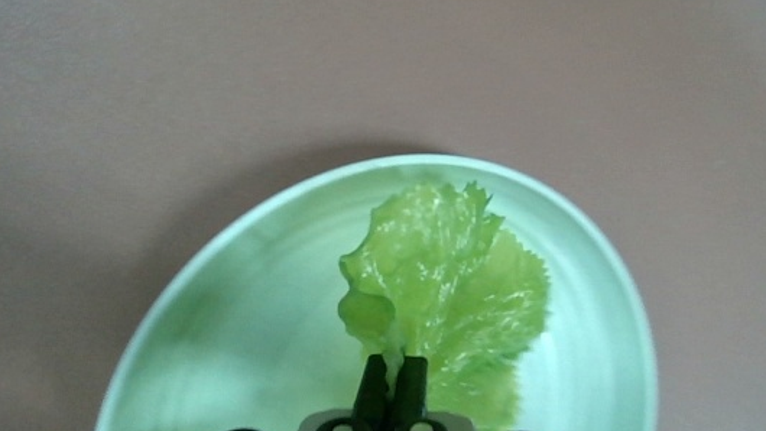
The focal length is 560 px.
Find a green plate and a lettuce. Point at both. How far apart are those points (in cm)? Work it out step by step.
Green plate: pixel (224, 336), depth ≈ 17.6 cm
Lettuce: pixel (448, 294), depth ≈ 18.3 cm
Offset across the image ≈ 7.2 cm
Depth offset = 18.3 - 17.6 = 0.7 cm
Distance = √(offset across the image² + depth offset²) = √(7.2² + 0.7²) = 7.2 cm
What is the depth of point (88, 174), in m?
0.168
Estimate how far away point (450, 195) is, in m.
0.185
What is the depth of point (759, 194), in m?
0.280
